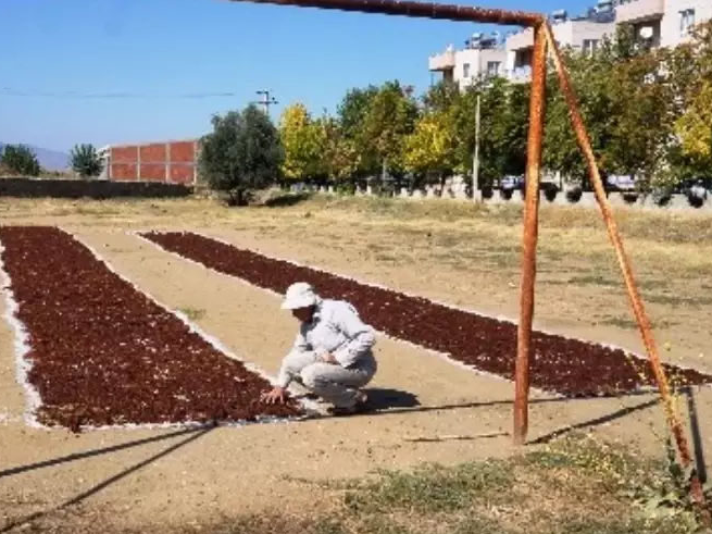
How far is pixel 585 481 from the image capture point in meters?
6.67

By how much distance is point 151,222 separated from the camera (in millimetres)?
42069

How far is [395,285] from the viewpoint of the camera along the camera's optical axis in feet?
64.2

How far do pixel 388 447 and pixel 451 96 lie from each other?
62067mm

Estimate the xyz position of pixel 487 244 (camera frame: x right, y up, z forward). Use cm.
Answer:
(431, 75, 3056)

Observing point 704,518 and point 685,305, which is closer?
point 704,518

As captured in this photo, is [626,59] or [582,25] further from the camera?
[582,25]

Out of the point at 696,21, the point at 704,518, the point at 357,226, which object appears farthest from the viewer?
the point at 696,21

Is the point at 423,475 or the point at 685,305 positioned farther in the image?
the point at 685,305

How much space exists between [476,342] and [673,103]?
3448 cm

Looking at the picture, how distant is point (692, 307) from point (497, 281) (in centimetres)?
450

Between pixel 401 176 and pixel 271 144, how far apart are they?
1626cm

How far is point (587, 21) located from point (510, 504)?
77.4 metres

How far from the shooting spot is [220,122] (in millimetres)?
66299

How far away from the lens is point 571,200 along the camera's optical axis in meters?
46.9

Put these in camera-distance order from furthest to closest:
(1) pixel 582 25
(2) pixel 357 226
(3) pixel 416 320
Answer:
1. (1) pixel 582 25
2. (2) pixel 357 226
3. (3) pixel 416 320

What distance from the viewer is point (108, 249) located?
26271mm

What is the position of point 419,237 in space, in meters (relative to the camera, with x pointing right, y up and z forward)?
(2.27, 1.08, 33.61)

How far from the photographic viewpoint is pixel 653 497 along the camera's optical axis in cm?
620

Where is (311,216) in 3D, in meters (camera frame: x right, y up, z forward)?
(-2.39, 2.64, 47.61)

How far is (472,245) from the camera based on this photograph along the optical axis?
99.2 ft

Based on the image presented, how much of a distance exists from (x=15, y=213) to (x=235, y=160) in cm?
2072

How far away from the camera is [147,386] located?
8963 millimetres
